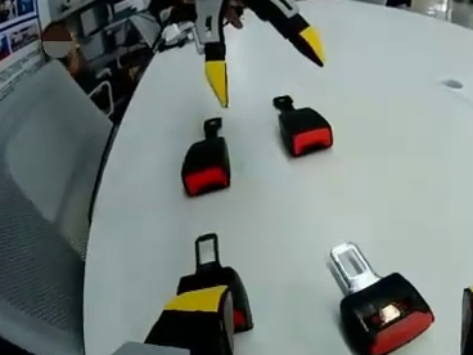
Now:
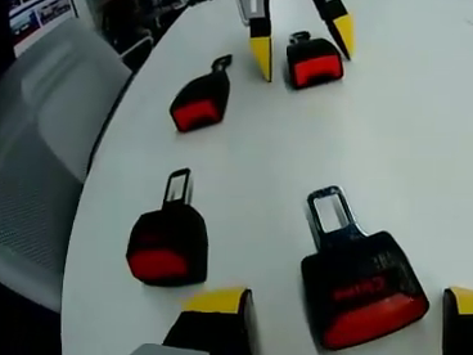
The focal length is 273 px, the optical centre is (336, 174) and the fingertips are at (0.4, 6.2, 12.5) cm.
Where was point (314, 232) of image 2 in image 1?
[339, 280]
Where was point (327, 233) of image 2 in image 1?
[351, 280]
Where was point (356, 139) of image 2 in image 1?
[356, 202]
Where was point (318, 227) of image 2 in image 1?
[342, 276]
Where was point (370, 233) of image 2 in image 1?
[385, 275]
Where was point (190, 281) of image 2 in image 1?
[241, 328]
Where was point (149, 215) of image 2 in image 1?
[193, 279]
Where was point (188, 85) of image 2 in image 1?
[190, 150]
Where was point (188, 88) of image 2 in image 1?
[191, 152]
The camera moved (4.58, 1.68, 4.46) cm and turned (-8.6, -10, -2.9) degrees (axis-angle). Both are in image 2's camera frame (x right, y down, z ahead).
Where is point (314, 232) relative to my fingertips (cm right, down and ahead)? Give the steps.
Match in image 1: (339, 280)
Lens distortion: small
Without the rotation = (339, 280) rotated by (8.6, 10, 2.9) degrees = (382, 237)
Shift in x = 382 − 314 = 68 px
Pixels from centre = 382 − 336 = 46 px
Depth = (focal length × move right − pixels from centre × move ahead) ÷ shift = (273 × 4.58 − 46 × 4.46) ÷ 68 = (1250.34 − 205.16) ÷ 68 = 1045.18 ÷ 68 = 15.4 cm
Right of the camera = (x − centre x) × depth ÷ focal length = (314 − 336) × 15.4 ÷ 273 = -1.2 cm
Down from the camera = (y − centre y) × depth ÷ focal length = (232 − 174) × 15.4 ÷ 273 = 3.3 cm
From the fingertips = (right, down, depth) − fingertips = (-1.2, 3.3, 15.4) − (0.4, 6.2, 12.5) = (-1.6, -2.9, 2.9) cm
Would closing now pinch that exact spot? no
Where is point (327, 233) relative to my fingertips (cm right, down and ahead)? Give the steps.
Match in image 1: (351, 280)
Lens distortion: small
Without the rotation = (351, 280) rotated by (8.6, 10, 2.9) degrees = (394, 239)
Shift in x = 394 − 327 = 67 px
Pixels from centre = 394 − 336 = 58 px
Depth = (focal length × move right − pixels from centre × move ahead) ÷ shift = (273 × 4.58 − 58 × 4.46) ÷ 67 = (1250.34 − 258.68) ÷ 67 = 991.66 ÷ 67 = 14.8 cm
Right of the camera = (x − centre x) × depth ÷ focal length = (327 − 336) × 14.8 ÷ 273 = -0.5 cm
Down from the camera = (y − centre y) × depth ÷ focal length = (233 − 174) × 14.8 ÷ 273 = 3.2 cm
From the fingertips = (right, down, depth) − fingertips = (-0.5, 3.2, 14.8) − (0.4, 6.2, 12.5) = (-0.9, -3.0, 2.3) cm
Would closing now pinch that exact spot? no
